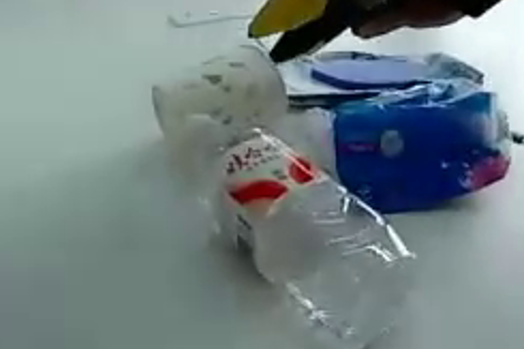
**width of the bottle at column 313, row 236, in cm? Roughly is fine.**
Roughly 6 cm.

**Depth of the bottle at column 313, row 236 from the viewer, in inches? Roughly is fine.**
Estimated at 8 in.

